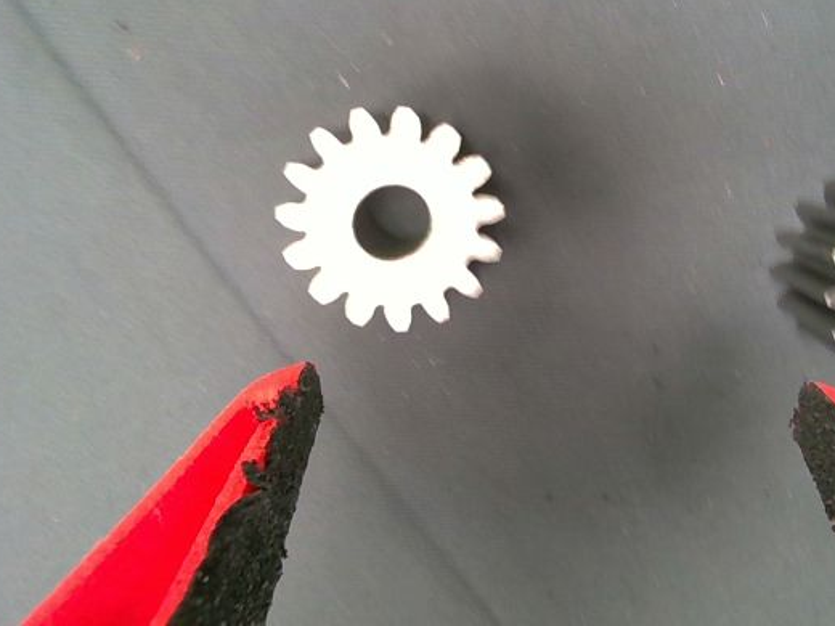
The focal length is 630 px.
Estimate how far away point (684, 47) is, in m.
0.137
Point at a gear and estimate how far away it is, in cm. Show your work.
Pixel: (397, 159)
Endpoints: (312, 141), (466, 296)
Span in the image = sqrt((466 - 312)^2 + (296 - 141)^2) = 218 px
Physical span: about 4.0 cm
Distance = focal length * physical span / span in the image = 630 * 4.0 / 218 = 11.6 cm
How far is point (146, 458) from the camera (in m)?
0.148
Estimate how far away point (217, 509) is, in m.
0.066
